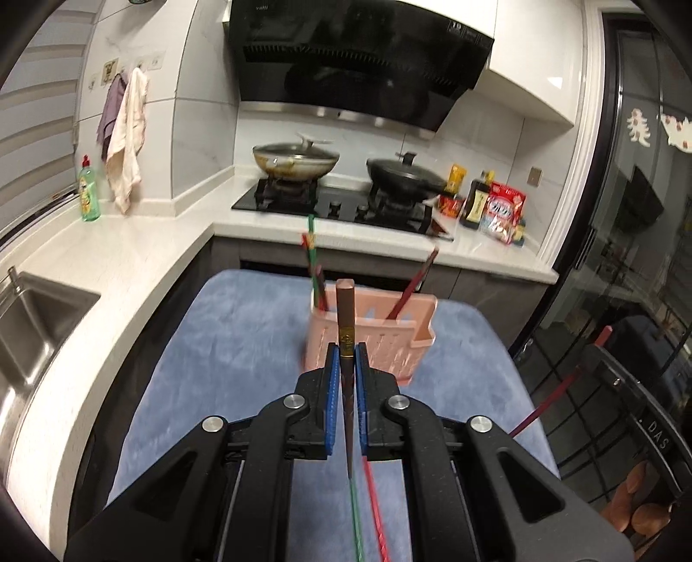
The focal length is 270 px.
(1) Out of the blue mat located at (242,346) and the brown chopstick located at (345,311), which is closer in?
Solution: The brown chopstick
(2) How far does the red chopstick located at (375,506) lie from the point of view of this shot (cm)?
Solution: 24.1 centimeters
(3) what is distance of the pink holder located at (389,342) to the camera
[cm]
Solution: 35.3 centimeters
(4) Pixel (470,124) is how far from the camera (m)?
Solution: 1.074 meters
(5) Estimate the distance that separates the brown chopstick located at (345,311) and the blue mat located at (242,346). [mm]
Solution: 381 millimeters
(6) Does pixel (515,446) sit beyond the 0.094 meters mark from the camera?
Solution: No
